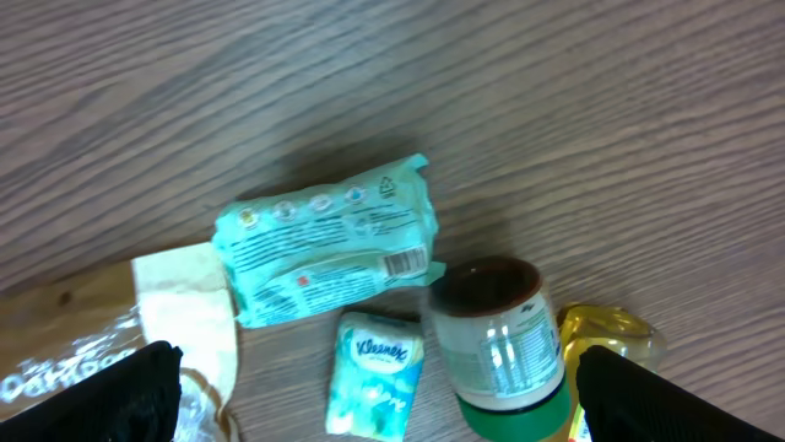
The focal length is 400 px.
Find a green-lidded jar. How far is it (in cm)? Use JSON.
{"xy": [494, 324], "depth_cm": 19.4}
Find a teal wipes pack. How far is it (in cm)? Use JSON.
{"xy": [325, 244], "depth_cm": 21.9}
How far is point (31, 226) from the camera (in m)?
0.23
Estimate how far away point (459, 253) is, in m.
0.25
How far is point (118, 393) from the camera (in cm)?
7.3
